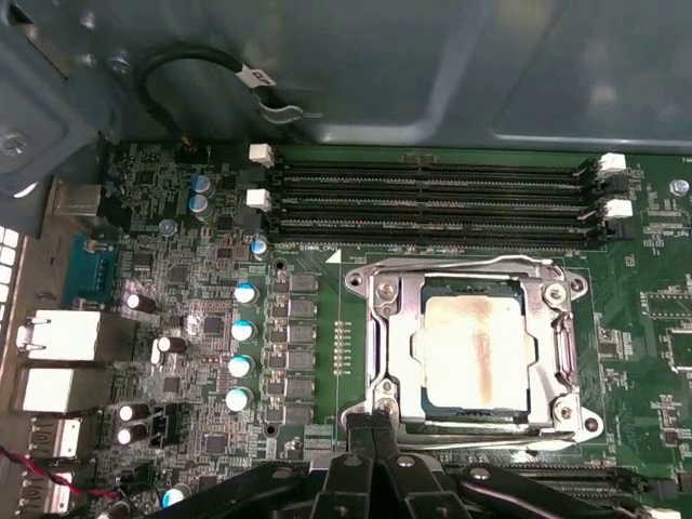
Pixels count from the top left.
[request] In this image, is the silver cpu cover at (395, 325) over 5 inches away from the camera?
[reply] yes
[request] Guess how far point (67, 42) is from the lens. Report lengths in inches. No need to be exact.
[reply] Its depth is about 5 inches.
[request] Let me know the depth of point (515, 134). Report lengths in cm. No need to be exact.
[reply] Estimated at 19 centimetres.
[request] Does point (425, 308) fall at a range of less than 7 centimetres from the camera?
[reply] no
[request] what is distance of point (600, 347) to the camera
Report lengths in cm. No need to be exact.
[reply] Maybe 18 centimetres.
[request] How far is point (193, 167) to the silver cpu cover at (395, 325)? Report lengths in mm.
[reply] Roughly 113 millimetres.
